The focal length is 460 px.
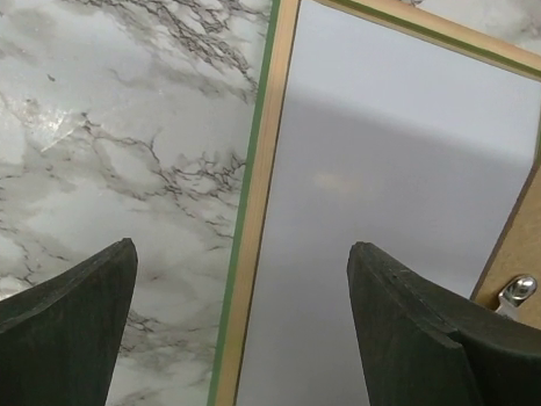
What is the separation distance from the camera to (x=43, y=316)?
0.09 metres

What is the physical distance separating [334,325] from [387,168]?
15.3 centimetres

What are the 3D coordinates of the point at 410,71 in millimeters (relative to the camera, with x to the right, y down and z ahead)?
(134, -126, 435)

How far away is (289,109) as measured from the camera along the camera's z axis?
1.275 ft

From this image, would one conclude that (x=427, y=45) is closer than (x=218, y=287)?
No

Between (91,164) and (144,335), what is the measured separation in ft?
0.46

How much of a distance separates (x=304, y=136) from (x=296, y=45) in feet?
0.26

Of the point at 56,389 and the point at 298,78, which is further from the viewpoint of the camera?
the point at 298,78

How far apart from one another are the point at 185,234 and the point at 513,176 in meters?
0.36

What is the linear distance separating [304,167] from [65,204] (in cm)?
19.5

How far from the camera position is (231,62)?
1.215 ft

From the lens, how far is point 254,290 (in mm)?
386

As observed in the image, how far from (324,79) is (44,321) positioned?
0.35 meters

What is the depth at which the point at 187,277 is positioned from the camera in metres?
0.37

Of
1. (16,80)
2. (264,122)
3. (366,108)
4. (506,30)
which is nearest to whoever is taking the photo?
(16,80)

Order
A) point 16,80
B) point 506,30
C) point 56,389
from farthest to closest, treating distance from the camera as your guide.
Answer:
1. point 506,30
2. point 16,80
3. point 56,389

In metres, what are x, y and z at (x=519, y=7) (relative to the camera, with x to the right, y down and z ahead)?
(0.268, -0.211, 0.485)

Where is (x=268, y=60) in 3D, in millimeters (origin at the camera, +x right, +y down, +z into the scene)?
(-2, -117, 373)

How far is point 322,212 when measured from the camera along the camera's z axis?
1.335 ft

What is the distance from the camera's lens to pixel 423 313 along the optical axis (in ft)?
0.29

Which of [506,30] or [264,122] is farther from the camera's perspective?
[506,30]

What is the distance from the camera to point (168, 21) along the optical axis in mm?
351

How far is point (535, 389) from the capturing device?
52 mm
